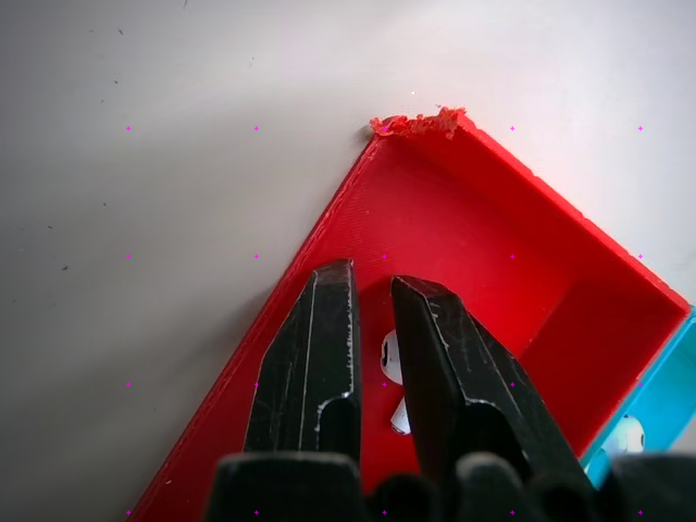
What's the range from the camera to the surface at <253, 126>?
Roughly 9.3 cm
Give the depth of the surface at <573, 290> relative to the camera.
Roughly 11.7 cm
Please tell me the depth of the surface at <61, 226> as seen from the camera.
Roughly 8.8 cm
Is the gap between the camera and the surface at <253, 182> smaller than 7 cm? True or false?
False
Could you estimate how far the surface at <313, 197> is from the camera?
Roughly 9.9 cm
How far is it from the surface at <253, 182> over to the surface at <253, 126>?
Roughly 1.2 cm
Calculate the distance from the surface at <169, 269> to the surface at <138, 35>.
Roughly 4.8 cm
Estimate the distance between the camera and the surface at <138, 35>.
Roughly 8.5 cm
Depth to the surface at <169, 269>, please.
Roughly 9.5 cm
